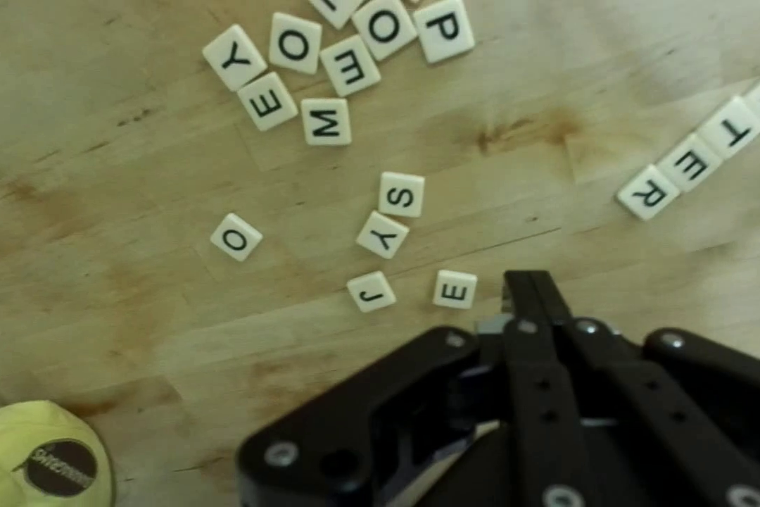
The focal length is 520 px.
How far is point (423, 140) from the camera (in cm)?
21.7
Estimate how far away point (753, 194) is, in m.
0.217
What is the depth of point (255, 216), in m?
0.242
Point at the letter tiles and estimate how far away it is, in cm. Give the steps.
Pixel: (402, 193)
Edge pixels: (379, 192), (422, 197)
Apparent size = √((422 - 379)² + (197 - 192)²) = 43 px
Real size ≈ 1.9 cm
Distance = focal length × real size / apparent size = 520 × 1.9 / 43 = 23.0 cm
